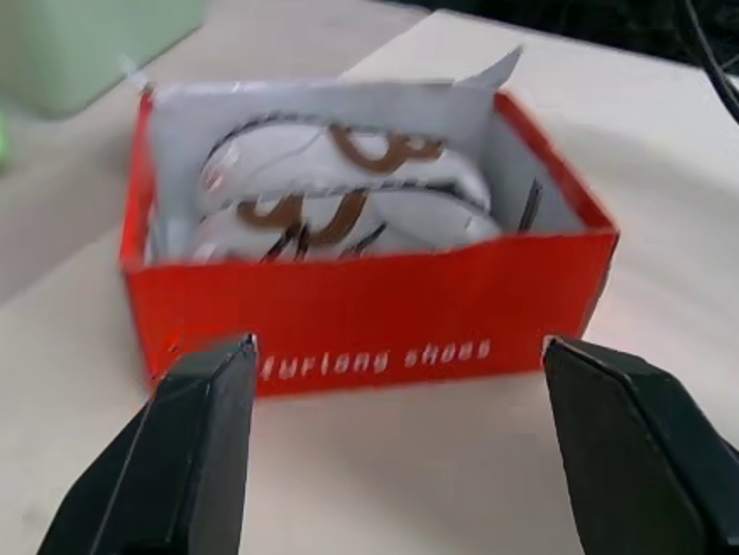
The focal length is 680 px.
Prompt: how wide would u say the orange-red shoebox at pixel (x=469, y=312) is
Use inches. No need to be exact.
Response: 8

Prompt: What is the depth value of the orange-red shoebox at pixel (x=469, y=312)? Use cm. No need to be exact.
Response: 28

